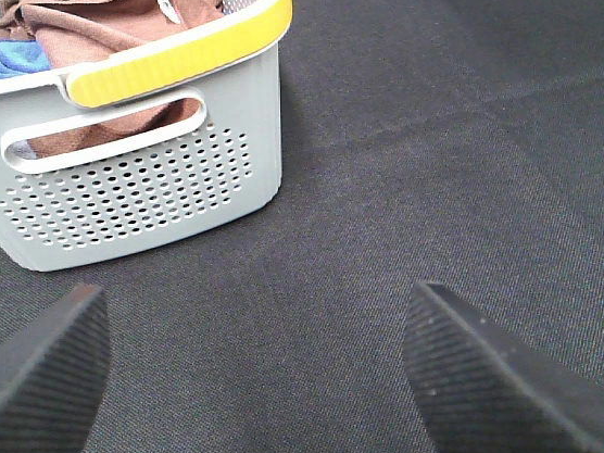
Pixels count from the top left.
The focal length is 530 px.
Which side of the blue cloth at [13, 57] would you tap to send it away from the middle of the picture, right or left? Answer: right
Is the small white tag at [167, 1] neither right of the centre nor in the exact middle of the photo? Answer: yes
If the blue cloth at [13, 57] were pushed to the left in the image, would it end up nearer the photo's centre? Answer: no
